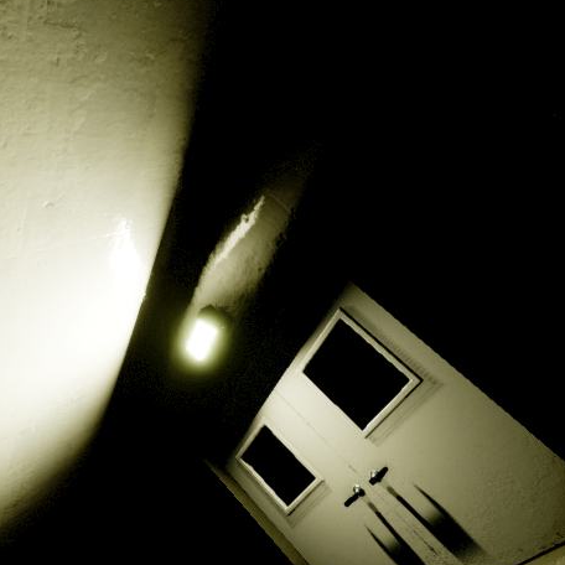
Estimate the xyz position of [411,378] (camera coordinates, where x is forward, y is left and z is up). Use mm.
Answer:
(2817, -938, -683)

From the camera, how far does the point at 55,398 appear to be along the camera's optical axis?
374 centimetres

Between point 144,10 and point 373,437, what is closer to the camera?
point 144,10

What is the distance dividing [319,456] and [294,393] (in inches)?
24.7

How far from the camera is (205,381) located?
4137 mm

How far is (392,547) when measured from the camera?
11.4ft

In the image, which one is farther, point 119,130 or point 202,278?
point 202,278

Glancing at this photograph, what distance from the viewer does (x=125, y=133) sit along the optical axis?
231 centimetres

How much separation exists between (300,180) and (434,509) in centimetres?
270

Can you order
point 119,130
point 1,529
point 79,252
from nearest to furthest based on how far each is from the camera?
point 119,130
point 79,252
point 1,529

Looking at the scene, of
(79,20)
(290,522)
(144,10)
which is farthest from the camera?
(290,522)

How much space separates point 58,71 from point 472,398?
9.74 ft

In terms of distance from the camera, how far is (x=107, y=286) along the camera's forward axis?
317cm

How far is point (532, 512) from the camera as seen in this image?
2.61 m

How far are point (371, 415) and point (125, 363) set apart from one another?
256 centimetres

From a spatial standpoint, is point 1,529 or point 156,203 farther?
point 1,529

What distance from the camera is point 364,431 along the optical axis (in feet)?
10.6

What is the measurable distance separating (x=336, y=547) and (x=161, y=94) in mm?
4123

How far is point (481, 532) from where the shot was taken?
9.49 ft

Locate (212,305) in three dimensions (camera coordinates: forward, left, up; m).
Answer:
(3.71, 0.62, -0.20)

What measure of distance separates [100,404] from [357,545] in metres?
2.95

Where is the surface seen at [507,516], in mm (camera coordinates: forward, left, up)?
(2726, -1568, -1613)

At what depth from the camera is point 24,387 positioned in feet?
10.8
